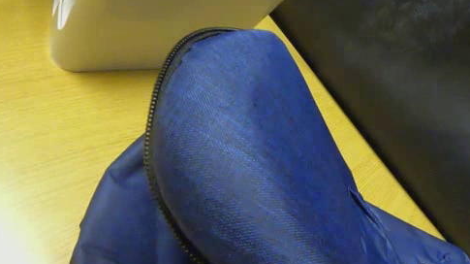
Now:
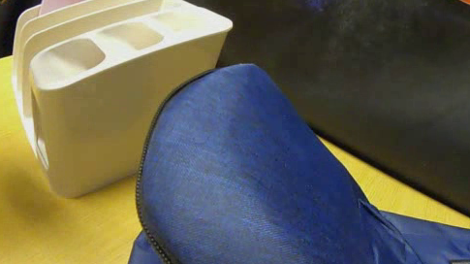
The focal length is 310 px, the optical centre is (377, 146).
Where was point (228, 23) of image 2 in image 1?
out of view
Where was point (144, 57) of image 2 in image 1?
out of view
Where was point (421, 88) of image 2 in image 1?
[461, 102]
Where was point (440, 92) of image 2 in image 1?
out of view
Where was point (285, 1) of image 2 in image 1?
out of view
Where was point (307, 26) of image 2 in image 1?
[383, 0]
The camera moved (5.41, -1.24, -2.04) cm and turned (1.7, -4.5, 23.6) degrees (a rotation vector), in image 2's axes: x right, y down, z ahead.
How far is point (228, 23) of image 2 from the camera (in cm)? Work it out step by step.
Match in image 1: out of view, so can't triangulate
Depth ~ 29.0 cm
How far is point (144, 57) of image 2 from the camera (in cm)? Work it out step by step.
Match in image 1: out of view, so can't triangulate
Depth ~ 19.6 cm
